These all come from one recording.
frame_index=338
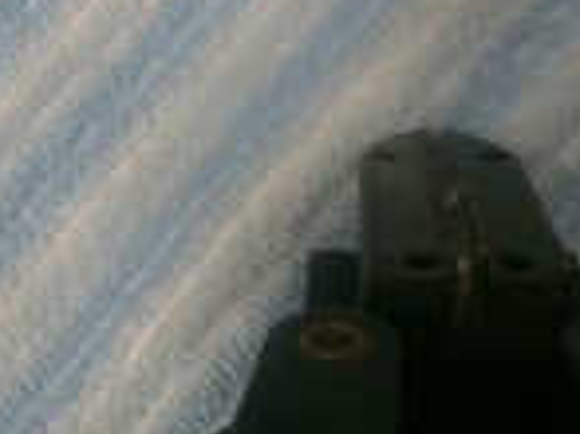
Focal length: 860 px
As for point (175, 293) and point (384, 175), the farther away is point (175, 293).
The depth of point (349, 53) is 11cm.
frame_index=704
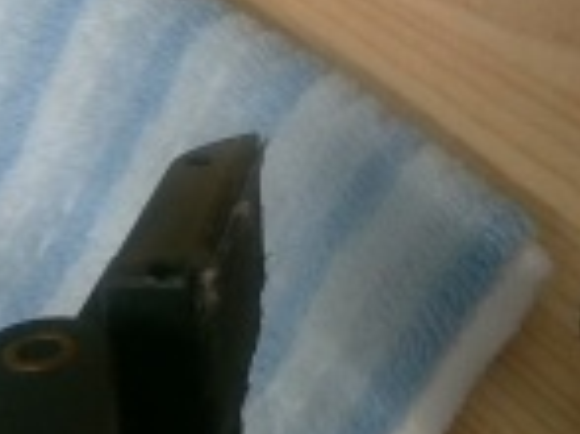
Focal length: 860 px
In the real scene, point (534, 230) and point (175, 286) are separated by 8cm, point to point.
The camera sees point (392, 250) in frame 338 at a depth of 8cm.
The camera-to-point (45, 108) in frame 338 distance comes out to 12cm.
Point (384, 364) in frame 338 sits 7cm from the camera.
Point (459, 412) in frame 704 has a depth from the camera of 13cm.
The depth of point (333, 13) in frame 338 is 11cm.
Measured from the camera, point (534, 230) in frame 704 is 14cm away.
